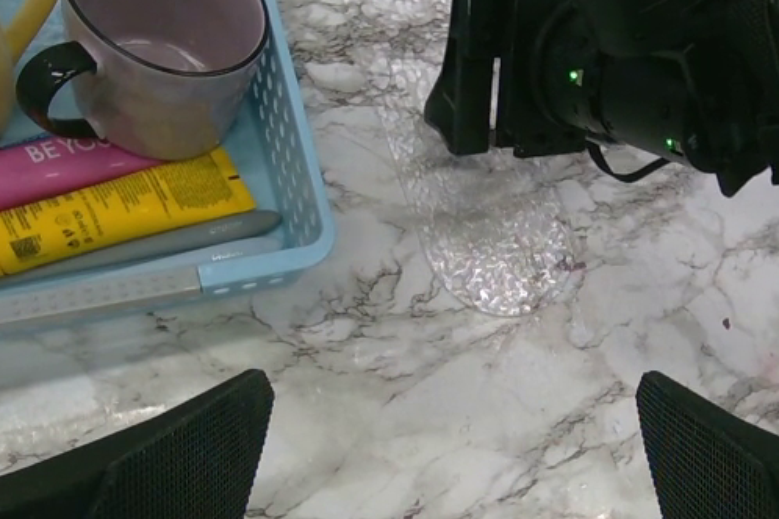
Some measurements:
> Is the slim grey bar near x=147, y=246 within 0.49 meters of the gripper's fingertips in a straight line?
Yes.
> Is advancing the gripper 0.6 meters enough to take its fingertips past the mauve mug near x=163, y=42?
Yes.
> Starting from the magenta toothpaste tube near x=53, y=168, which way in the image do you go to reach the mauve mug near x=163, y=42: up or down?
Up.
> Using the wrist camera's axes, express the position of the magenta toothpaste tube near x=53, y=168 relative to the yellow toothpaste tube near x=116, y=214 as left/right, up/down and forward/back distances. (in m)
0.030 meters left; 0.024 meters up; 0.005 meters back.
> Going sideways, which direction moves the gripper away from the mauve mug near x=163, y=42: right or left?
Right.
